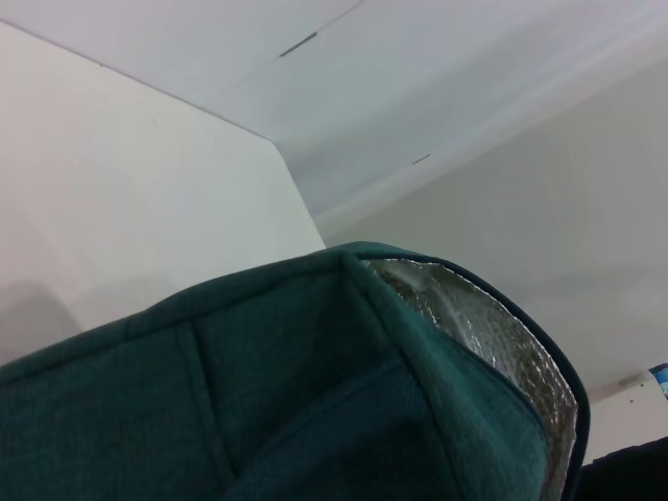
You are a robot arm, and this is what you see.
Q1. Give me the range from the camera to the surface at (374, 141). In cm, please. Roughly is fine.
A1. 100 cm

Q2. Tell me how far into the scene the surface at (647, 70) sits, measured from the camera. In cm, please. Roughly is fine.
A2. 137 cm

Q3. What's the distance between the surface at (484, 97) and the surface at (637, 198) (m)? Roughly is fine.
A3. 0.60 m

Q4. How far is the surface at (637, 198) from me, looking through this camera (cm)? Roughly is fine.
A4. 144 cm

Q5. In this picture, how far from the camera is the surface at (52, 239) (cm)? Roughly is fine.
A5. 35 cm

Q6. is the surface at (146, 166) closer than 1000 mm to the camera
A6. yes

